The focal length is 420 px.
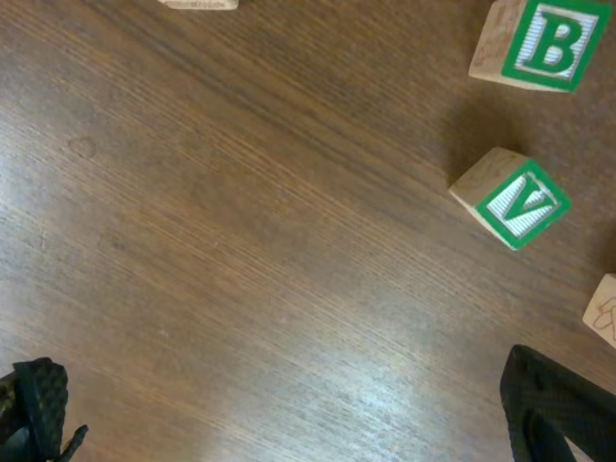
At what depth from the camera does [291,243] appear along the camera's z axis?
217mm

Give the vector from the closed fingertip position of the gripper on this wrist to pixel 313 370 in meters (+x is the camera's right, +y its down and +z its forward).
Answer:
(0.012, 0.048, 0.151)

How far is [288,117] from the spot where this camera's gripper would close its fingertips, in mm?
132

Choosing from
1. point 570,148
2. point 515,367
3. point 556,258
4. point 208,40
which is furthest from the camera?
point 556,258

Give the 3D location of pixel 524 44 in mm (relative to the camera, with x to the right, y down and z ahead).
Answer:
(79, -68, 159)

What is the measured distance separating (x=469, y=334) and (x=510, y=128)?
112 mm

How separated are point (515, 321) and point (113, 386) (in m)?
0.238

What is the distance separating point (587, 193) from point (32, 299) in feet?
0.975

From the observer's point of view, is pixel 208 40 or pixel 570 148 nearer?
pixel 208 40

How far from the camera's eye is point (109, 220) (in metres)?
0.209

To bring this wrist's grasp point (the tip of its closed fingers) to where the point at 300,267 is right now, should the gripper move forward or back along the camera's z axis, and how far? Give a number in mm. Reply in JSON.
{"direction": "forward", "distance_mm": 127}

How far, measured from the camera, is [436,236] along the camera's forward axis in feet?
0.716

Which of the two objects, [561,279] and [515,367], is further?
[561,279]

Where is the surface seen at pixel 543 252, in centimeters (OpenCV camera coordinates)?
(12.0, 1.1, 22.3)

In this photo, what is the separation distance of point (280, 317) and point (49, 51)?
0.174 metres

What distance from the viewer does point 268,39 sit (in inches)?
7.17

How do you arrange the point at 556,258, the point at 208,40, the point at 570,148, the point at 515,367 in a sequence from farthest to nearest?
the point at 556,258, the point at 570,148, the point at 208,40, the point at 515,367

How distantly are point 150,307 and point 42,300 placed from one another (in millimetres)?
63

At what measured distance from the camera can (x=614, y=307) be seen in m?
0.220

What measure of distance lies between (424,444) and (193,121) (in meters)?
0.239

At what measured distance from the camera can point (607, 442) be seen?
6.5 cm

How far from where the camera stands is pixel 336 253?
220 mm

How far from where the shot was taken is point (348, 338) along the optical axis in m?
0.239

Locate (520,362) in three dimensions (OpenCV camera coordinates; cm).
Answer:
(4.2, 2.6, 8.7)

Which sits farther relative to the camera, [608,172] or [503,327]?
[503,327]

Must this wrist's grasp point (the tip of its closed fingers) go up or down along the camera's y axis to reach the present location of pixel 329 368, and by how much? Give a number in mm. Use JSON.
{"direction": "down", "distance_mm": 47}

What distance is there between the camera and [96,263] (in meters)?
0.217
